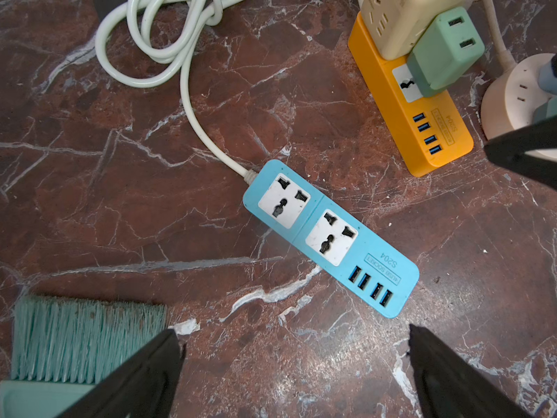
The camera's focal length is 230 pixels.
- How far must the arm move sideways so the gripper is aligned with the teal brush? (in cm)
- Left: 18.4 centimeters
- How far must you still advance to be level with the teal brush? (in cm)
- 6.8 centimeters
- Looking at this frame, how far are the fingertips from the plug near (449, 48)? (in cm)
- 21.4 centimeters
